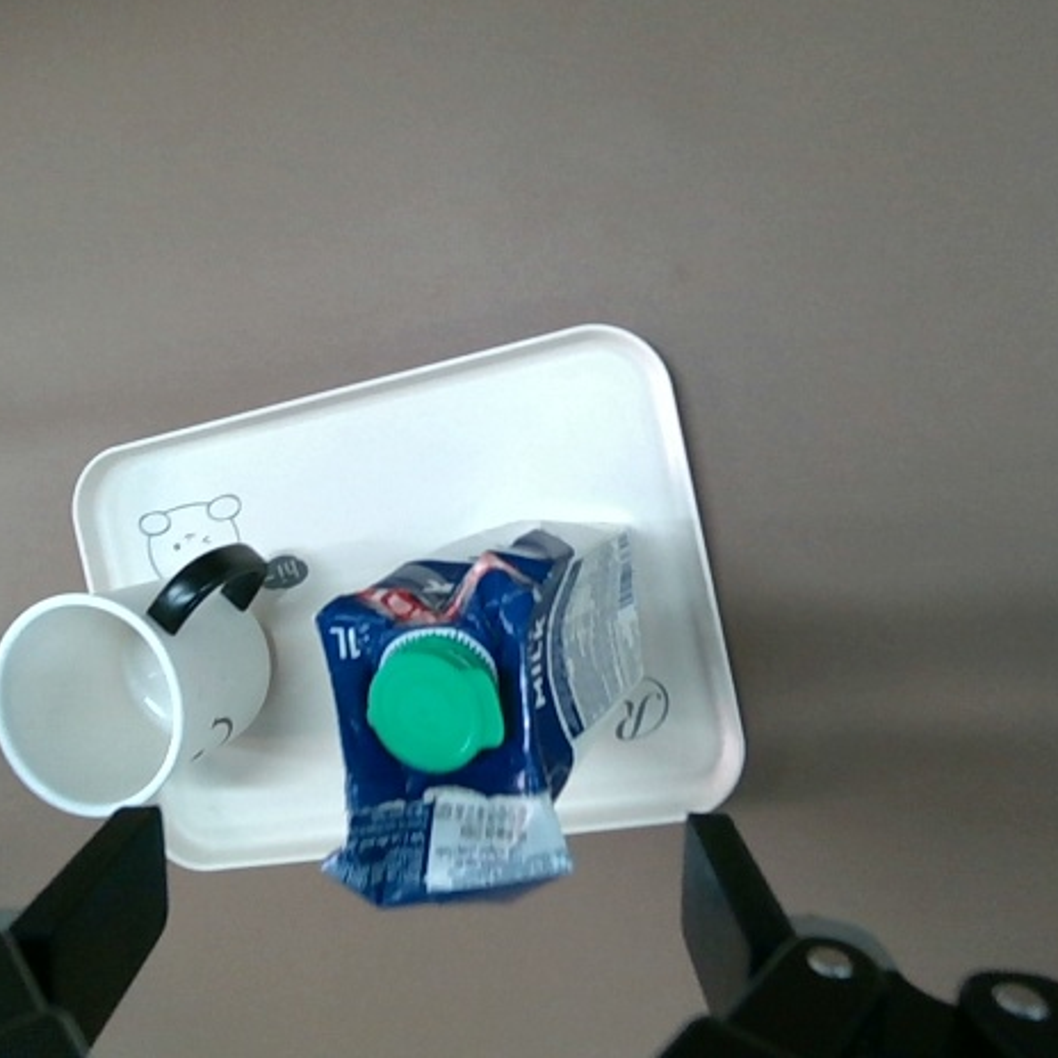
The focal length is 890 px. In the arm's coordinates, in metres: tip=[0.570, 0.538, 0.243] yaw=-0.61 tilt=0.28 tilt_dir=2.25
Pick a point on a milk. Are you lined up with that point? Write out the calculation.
Milk: pixel (450, 719)
Spot straight below the gripper: (497, 758)
Offset right in the image ~ -0.010 m
Offset up in the image ~ 0.010 m
Image right, in the arm's axes = (cos(yaw), sin(yaw)) = (cos(-0.61), sin(-0.61)) = (0.820, -0.573)
Image up, in the arm's axes = (-sin(yaw), cos(yaw)) = (0.573, 0.820)
Move = offset right * image right + offset up * image up = -0.010 * (0.820, -0.573) + 0.010 * (0.573, 0.820) = (-0.002, 0.014) m
Target = tip + move = (0.570, 0.538) + (-0.002, 0.014) = (0.568, 0.552) m
Length of the move = sqrt((-0.002)**2 + 0.014**2) = 0.014 m
Lined up (within 0.02 m)? 0.014 < 0.02, so yes
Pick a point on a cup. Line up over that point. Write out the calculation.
Cup: pixel (110, 705)
Spot straight below the gripper: (497, 758)
Offset right in the image ~ -0.236 m
Offset up in the image ~ -0.039 m (measured in the arm's xy plane; from this camera angle, the point appears above the landing spot)
Image right, in the arm's axes = (cos(yaw), sin(yaw)) = (cos(-0.61), sin(-0.61)) = (0.820, -0.573)
Image up, in the arm's axes = (-sin(yaw), cos(yaw)) = (0.573, 0.820)
Move = offset right * image right + offset up * image up = -0.236 * (0.820, -0.573) + (-0.039) * (0.573, 0.820) = (-0.216, 0.103) m
Target = tip + move = (0.570, 0.538) + (-0.216, 0.103) = (0.354, 0.641) m
Length of the move = sqrt((-0.216)**2 + 0.103**2) = 0.239 m
Lined up already (within 0.02 m)? 0.239 >= 0.02, so no
